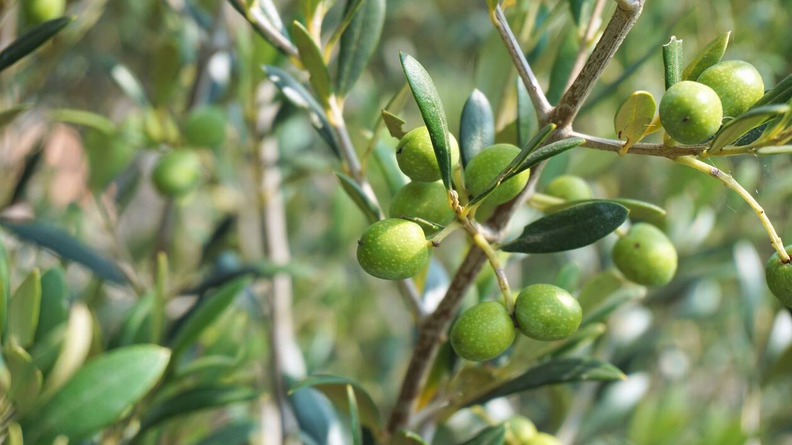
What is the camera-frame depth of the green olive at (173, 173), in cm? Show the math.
Edge pixels: (151, 173), (202, 173)
Actual span parallel to the image plane ~ 2.2 cm
Span in pixels = 202 - 151 = 51 px
Focal length ~ 1840 px
Depth = focal length * actual span / span in pixels = 1840 * 2.2 / 51 = 79.4 cm
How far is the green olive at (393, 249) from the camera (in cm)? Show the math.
Edge pixels: (356, 251), (430, 251)
Actual span parallel to the image plane ~ 2.1 cm
Span in pixels = 430 - 356 = 74 px
Depth = focal length * actual span / span in pixels = 1840 * 2.1 / 74 = 52.2 cm
